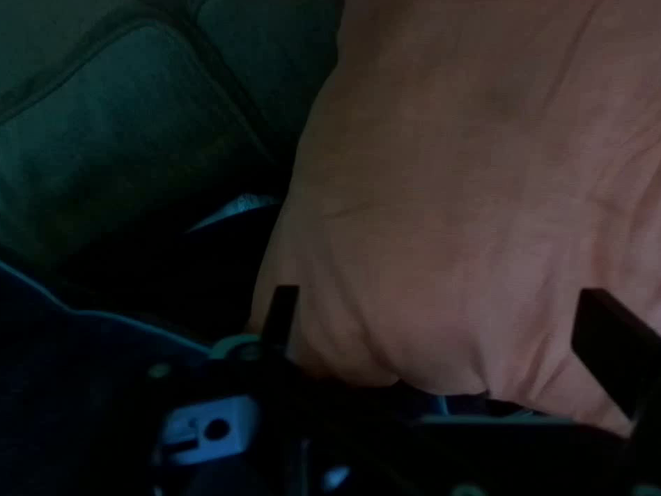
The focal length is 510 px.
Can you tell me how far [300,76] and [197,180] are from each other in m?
0.129

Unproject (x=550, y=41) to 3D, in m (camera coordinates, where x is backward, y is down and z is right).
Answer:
(-0.292, -0.119, 0.126)

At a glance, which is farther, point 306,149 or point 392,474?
point 306,149

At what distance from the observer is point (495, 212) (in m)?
0.300

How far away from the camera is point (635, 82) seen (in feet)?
0.972

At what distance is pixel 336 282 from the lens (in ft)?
1.011

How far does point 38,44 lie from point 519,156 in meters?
0.408

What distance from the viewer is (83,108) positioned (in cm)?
44.3

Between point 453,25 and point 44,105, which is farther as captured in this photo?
point 44,105

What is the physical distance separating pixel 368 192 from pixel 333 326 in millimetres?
85

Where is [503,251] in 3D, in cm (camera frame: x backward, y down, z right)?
(-30.5, 0.2, 10.4)

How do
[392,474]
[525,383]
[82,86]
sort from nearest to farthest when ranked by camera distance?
[392,474] < [525,383] < [82,86]

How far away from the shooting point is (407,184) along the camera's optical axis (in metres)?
0.299

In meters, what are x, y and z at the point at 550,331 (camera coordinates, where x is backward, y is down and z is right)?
(-0.333, 0.055, 0.144)

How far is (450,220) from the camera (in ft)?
0.981

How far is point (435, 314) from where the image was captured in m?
0.310

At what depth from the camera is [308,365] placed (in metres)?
0.331

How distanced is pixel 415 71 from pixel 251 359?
241 millimetres

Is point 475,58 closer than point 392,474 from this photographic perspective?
No

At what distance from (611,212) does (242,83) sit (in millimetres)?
312

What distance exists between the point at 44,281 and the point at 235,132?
21.0cm

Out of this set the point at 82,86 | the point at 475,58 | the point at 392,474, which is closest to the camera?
the point at 392,474

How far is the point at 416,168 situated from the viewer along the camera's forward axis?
0.299 metres
